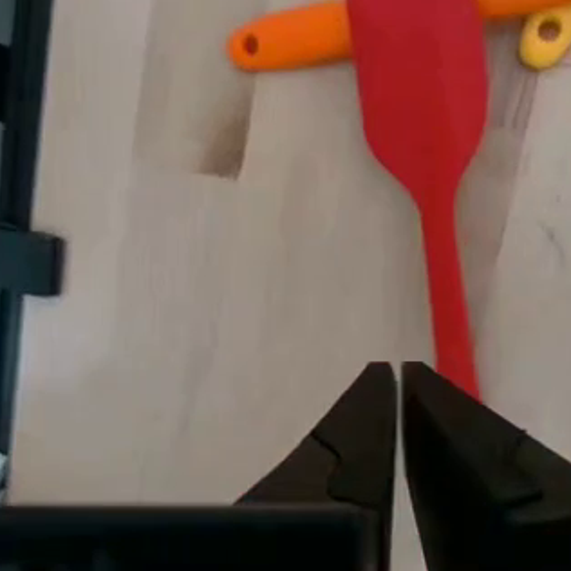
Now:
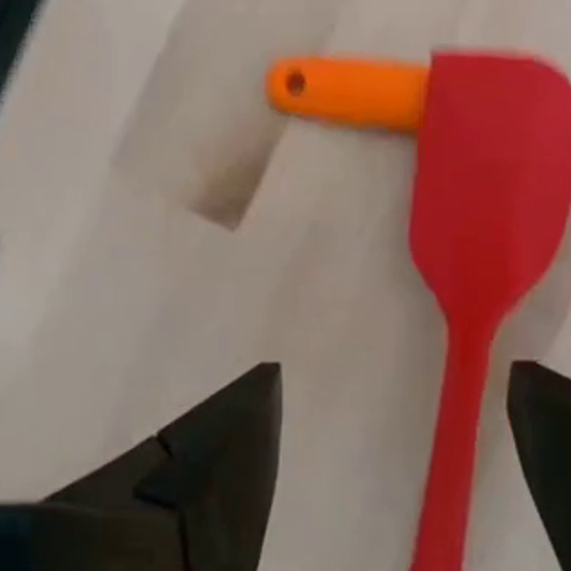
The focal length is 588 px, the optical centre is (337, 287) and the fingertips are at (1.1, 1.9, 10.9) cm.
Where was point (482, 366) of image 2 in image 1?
[450, 227]
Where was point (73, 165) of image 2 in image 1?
[106, 164]
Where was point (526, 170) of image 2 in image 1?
[443, 56]
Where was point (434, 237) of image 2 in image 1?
[387, 135]
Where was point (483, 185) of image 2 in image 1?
[411, 79]
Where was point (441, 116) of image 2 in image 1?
[364, 33]
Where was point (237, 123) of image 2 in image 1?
[217, 92]
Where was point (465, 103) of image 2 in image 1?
[379, 16]
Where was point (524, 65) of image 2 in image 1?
out of view
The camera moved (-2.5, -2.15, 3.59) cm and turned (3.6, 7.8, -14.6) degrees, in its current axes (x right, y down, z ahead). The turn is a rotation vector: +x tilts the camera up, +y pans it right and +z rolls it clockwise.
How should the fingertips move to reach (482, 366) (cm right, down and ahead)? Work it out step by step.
Same point in image 1: (450, 227)
Lens distortion: small
Corrected for the turn = (450, 227) rotated by (-3.6, -7.8, 14.6) degrees = (376, 284)
Parallax in x = 376 − 482 = -106 px
Pixels from centre = 376 − 337 = 39 px
Depth = (focal length × move right − pixels from centre × move ahead) ÷ parallax = (588 × (-2.5) − 39 × 3.59) ÷ (-106) = (-1470 − 140.01) ÷ (-106) = -1610.01 ÷ (-106) = 15.2 cm
Right of the camera = (x − centre x) × depth ÷ focal length = (482 − 337) × 15.2 ÷ 588 = 3.7 cm
Down from the camera = (y − centre y) × depth ÷ focal length = (366 − 287) × 15.2 ÷ 588 = 2.0 cm
From the fingertips = (right, down, depth) − fingertips = (3.7, 2.0, 15.2) − (1.1, 1.9, 10.9) = (2.6, 0.1, 4.3) cm
Would the fingertips close on that exact spot? no
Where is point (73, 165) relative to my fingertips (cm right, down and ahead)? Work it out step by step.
Same point in image 1: (106, 164)
Lens distortion: small
Corrected for the turn = (106, 164) rotated by (-3.6, -7.8, 14.6) degrees = (50, 128)
Parallax in y = 128 − 165 = -37 px
Pixels from centre = 128 − 287 = -159 px
Depth = (focal length × move down − pixels from centre × move ahead) ÷ parallax = (588 × (-2.15) − (-159) × 3.59) ÷ (-37) = (-1264.2 − (-570.81)) ÷ (-37) = -693.39 ÷ (-37) = 18.7 cm
Right of the camera = (x − centre x) × depth ÷ focal length = (73 − 337) × 18.7 ÷ 588 = -8.4 cm
Down from the camera = (y − centre y) × depth ÷ focal length = (165 − 287) × 18.7 ÷ 588 = -3.9 cm
From the fingertips = (right, down, depth) − fingertips = (-8.4, -3.9, 18.7) − (1.1, 1.9, 10.9) = (-9.5, -5.8, 7.8) cm
Would the fingertips close on that exact spot? no
